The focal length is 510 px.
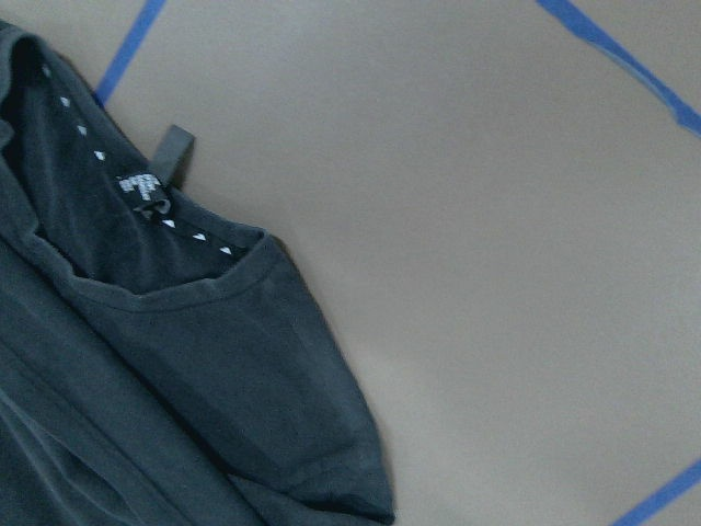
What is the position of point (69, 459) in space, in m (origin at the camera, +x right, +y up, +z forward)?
(-0.189, -0.133, 0.338)

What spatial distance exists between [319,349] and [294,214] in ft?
0.266

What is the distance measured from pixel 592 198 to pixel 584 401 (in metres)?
0.113

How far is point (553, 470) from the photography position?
0.294m

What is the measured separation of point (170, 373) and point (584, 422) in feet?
0.827

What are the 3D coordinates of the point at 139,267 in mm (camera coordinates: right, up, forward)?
(-133, -4, 318)

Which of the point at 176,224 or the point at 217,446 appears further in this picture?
the point at 217,446

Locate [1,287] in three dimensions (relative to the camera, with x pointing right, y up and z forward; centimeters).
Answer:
(-23.4, -1.8, 33.7)

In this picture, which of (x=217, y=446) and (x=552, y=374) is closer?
(x=552, y=374)

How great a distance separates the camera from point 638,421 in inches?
10.97

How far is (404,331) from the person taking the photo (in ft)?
0.969

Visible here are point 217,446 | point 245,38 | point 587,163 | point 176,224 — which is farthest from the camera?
point 217,446

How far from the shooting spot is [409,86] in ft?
0.881

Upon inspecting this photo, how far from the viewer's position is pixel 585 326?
0.275m

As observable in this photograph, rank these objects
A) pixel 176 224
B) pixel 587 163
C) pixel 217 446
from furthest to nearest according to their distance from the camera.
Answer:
pixel 217 446 > pixel 176 224 > pixel 587 163

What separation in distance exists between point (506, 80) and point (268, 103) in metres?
0.129

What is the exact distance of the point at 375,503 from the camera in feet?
1.033

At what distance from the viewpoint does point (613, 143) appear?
0.254 m

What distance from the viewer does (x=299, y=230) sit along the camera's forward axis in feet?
0.973

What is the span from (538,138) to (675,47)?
73 mm

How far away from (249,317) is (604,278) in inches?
7.87

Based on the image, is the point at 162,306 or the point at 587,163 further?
the point at 162,306

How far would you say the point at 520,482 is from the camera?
300 mm
